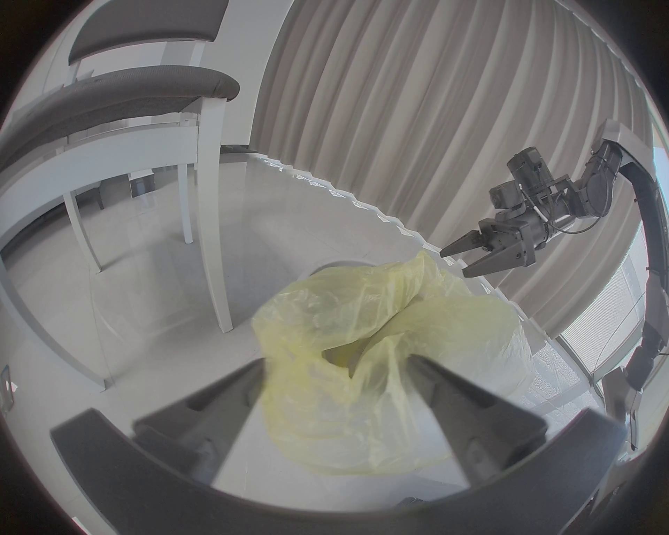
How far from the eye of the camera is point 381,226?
3.780 ft

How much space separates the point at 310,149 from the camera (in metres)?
1.388

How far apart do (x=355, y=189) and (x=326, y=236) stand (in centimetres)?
75.1

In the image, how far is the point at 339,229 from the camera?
0.918 m

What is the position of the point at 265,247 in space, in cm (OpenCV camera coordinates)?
(-25.2, -7.3, 62.9)

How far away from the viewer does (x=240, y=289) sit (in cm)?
46.4

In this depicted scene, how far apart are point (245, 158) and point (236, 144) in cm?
25.3

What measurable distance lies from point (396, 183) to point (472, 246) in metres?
1.100

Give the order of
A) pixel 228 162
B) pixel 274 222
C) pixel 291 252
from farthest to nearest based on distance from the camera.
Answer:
pixel 228 162
pixel 274 222
pixel 291 252

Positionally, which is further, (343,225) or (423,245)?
(423,245)

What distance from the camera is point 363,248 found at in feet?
2.783

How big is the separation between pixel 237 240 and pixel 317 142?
123.1cm

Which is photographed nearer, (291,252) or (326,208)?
(291,252)

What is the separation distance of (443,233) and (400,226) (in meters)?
0.316

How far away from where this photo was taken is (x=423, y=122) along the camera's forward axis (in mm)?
896

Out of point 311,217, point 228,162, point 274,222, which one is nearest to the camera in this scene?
point 274,222

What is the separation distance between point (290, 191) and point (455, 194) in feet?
3.491

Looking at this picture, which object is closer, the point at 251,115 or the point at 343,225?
the point at 343,225

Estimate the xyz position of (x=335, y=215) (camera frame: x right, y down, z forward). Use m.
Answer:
(0.001, -0.308, 1.046)

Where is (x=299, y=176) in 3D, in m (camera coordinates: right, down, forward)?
(-0.318, -0.819, 1.494)

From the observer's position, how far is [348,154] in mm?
1215

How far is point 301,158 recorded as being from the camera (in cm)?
143.7

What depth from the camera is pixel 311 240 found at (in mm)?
756
